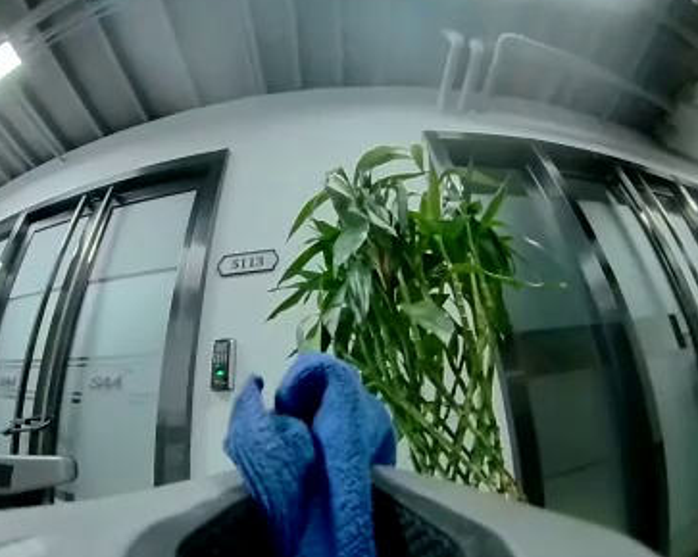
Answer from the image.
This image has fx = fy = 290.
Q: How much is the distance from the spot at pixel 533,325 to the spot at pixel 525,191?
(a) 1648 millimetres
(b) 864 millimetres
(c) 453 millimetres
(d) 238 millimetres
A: b
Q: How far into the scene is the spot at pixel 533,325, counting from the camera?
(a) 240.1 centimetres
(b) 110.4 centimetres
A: b
